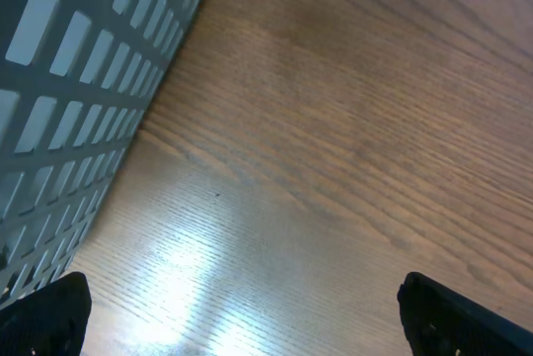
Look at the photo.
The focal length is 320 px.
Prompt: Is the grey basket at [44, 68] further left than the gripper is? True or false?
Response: True

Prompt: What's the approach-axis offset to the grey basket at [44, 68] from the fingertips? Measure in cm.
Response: 5.6 cm

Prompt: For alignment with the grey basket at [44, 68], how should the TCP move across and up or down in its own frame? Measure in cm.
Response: Left: 7.4 cm; up: 5.7 cm

